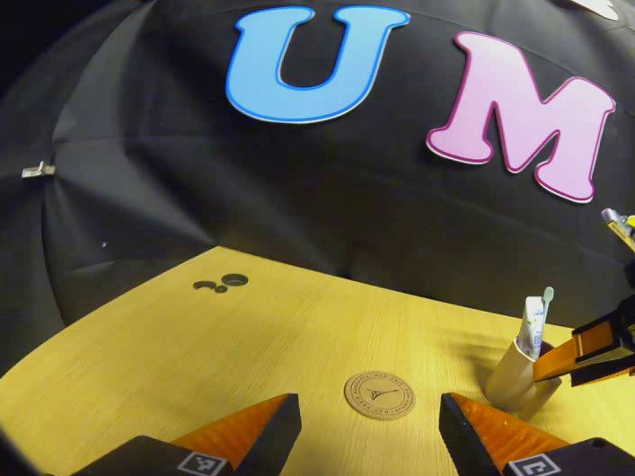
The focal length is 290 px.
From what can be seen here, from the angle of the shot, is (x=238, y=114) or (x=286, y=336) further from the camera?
(x=238, y=114)

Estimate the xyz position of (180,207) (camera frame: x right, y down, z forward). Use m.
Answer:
(-0.309, -0.084, 0.597)

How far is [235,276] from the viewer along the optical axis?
53.9 centimetres

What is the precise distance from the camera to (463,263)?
0.515 metres

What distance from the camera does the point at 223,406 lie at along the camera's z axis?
9.52 inches

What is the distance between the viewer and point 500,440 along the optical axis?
6.9 cm

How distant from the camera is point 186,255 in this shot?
63.4 centimetres

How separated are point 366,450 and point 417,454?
53mm

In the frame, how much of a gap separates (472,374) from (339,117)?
51.2cm

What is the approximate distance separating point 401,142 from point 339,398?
0.444 meters

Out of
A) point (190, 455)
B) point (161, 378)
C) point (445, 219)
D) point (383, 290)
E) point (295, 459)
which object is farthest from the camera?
point (383, 290)

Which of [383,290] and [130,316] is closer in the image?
[130,316]

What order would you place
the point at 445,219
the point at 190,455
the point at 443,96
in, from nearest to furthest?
the point at 190,455, the point at 443,96, the point at 445,219

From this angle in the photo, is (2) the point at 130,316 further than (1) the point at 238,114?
No

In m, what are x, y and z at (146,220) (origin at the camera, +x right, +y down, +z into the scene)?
(-0.395, -0.058, 0.580)

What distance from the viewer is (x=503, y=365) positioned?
0.901 ft

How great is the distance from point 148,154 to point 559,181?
843 mm

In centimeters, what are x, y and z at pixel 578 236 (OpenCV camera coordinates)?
(52.0, -2.5, 40.6)

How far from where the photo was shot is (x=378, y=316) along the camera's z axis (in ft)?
1.541

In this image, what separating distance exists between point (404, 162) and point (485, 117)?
0.174 meters

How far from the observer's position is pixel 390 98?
1.388 feet

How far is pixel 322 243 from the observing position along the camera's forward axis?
579 millimetres

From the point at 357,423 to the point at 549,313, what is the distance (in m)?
0.555
